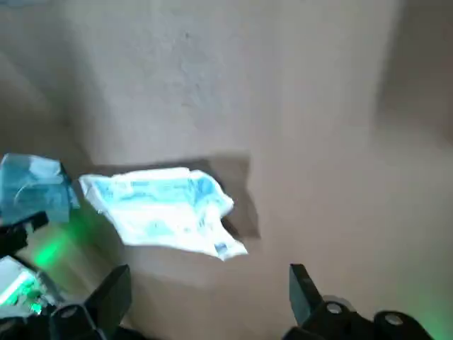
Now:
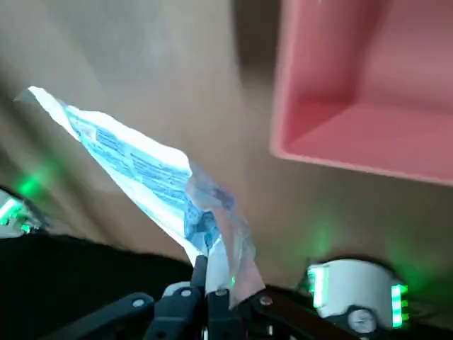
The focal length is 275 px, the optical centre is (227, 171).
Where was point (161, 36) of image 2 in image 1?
[262, 76]
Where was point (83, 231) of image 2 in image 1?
hidden
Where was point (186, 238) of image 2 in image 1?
moved
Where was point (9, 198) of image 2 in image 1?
[22, 270]
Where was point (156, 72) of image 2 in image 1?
[242, 126]
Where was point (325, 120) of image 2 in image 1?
out of view
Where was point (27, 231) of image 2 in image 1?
[38, 312]
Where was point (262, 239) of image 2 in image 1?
out of view
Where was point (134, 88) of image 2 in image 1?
[205, 147]
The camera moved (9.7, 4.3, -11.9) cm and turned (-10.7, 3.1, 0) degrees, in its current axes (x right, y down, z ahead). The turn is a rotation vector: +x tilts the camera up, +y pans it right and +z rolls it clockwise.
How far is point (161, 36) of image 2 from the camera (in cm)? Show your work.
Same point in image 1: (262, 76)
Lens distortion: small
Corrected for the turn = (262, 76) rotated by (10.7, -3.1, 0) degrees = (249, 15)
Disparity in x = 249 - 161 = 88 px
Pixels from centre = 249 - 227 = 22 px
Depth = (focal length × move right - pixels from centre × move ahead) / disparity = (275 × 9.7 - 22 × (-11.9)) / 88 = (2667.5 - (-261.8)) / 88 = 2929.3 / 88 = 33.3 cm
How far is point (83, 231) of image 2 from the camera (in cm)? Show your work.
Same point in image 1: hidden, so can't triangulate
Estimated depth ≈ 90.2 cm
